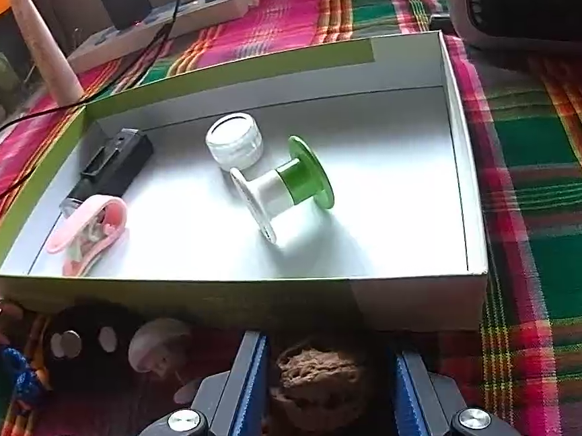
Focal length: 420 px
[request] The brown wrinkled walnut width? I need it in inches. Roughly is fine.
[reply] 1
